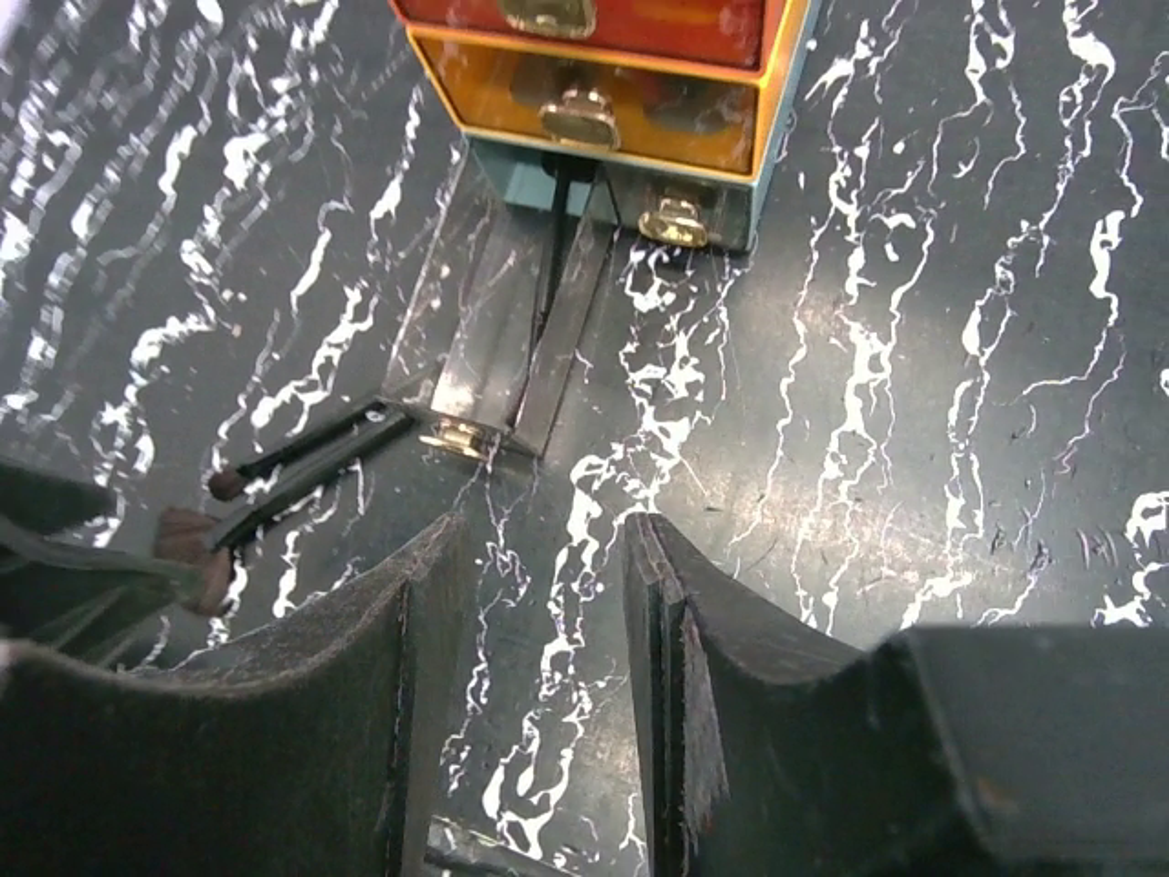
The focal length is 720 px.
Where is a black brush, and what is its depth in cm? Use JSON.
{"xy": [229, 483], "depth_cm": 44.8}
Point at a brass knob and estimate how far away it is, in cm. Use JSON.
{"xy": [676, 223], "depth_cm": 38.4}
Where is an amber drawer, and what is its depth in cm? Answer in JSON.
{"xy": [713, 31], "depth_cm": 26.0}
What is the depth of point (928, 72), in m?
0.43
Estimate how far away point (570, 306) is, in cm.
43.7
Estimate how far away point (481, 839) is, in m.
0.38
